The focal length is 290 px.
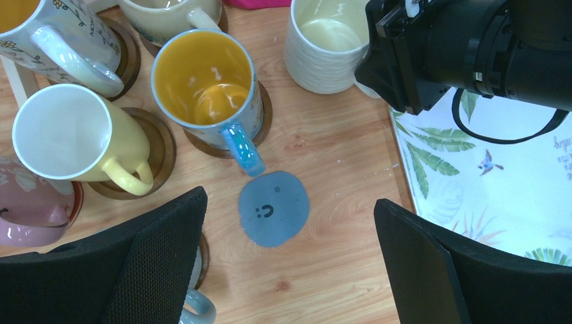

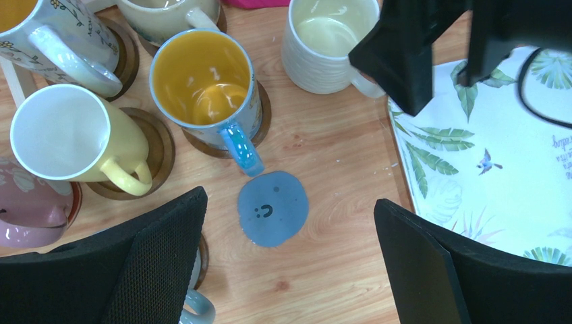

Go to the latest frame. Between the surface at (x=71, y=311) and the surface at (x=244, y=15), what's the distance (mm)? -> Best guess: 382 mm.
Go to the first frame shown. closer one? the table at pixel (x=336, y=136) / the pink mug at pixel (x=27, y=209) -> The pink mug, it seems.
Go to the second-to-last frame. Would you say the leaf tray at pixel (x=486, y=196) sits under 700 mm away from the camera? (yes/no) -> yes
